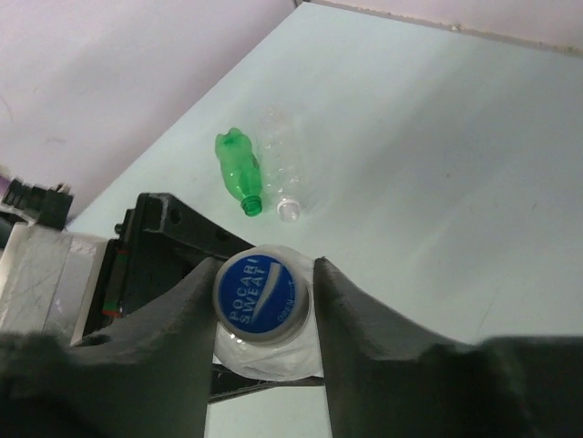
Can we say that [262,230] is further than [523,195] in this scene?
Yes

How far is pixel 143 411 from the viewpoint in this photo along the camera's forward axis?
0.060 meters

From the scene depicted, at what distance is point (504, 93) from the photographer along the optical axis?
570 mm

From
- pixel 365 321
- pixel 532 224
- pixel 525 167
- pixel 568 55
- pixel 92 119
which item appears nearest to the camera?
pixel 365 321

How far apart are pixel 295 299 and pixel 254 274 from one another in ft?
0.049

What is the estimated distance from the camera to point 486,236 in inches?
18.50

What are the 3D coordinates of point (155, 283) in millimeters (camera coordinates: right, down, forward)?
(-68, 32, 193)

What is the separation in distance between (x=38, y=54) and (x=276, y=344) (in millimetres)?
726

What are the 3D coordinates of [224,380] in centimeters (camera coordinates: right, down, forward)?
(-3.4, 8.1, 19.5)

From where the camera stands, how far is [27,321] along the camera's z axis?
116 mm

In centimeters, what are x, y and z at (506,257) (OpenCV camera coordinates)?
(23.9, 4.3, 45.1)

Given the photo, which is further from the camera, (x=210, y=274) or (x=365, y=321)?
(x=210, y=274)

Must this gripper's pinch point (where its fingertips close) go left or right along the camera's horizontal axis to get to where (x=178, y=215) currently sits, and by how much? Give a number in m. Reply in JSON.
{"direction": "left", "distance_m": 0.047}

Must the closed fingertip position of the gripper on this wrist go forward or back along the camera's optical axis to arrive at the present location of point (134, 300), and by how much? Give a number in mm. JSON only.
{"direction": "forward", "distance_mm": 30}

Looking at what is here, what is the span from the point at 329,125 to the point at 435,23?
10.68 inches

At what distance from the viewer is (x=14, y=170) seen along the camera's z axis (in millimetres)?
680

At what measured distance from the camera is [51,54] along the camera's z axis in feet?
2.081

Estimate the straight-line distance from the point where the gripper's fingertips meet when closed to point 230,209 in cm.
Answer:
48.6

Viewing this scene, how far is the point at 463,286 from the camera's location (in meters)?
0.449

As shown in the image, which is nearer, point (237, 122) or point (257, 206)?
point (257, 206)

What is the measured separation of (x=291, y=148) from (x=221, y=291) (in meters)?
0.545

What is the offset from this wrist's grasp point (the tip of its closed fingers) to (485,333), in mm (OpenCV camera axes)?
(211, 101, 269)

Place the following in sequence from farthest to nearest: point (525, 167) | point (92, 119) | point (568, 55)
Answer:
point (92, 119)
point (568, 55)
point (525, 167)

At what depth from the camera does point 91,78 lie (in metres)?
0.694

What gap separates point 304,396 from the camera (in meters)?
0.442

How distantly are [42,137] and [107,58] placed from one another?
0.612 ft

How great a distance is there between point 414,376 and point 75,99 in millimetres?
803
